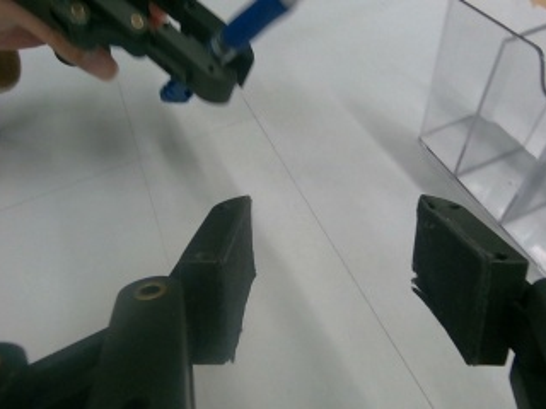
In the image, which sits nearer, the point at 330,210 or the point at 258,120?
the point at 330,210

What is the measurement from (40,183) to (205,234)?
0.252m

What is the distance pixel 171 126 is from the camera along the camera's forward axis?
299mm

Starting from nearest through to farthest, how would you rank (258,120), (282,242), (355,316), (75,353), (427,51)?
(75,353), (355,316), (282,242), (258,120), (427,51)

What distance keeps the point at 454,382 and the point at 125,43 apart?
215 millimetres

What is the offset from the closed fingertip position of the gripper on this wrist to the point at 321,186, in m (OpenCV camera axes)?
(0.015, -0.018, 0.132)

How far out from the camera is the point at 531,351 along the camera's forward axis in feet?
0.208

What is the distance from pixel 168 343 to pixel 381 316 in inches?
6.12

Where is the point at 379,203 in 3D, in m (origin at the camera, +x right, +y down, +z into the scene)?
(0.067, -0.001, 0.228)

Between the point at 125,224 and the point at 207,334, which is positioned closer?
the point at 207,334

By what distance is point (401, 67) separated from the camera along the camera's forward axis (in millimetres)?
305

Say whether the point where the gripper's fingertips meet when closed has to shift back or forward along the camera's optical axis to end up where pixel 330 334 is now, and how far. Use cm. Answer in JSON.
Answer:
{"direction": "forward", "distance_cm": 7.5}

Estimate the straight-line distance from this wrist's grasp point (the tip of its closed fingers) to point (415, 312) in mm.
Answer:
106

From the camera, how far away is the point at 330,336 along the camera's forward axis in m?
0.186

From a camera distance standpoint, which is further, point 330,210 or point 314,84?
point 314,84

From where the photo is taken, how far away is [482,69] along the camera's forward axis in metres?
0.174

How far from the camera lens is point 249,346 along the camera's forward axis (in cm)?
19.0

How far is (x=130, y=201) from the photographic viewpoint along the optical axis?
258 millimetres

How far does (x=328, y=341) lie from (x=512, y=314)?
0.419ft

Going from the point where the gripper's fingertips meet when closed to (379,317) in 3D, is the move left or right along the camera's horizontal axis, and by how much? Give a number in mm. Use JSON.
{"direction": "right", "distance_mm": 38}

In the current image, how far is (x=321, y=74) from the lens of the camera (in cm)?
31.3

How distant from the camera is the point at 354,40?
337mm

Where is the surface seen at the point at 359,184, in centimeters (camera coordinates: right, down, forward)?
(5.7, -1.3, 23.9)

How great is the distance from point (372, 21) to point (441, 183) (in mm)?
205

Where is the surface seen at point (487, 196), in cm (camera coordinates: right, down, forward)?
(12.5, -0.4, 20.7)

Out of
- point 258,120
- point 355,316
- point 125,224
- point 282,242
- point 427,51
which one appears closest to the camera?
point 355,316

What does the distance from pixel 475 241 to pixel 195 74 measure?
0.458ft
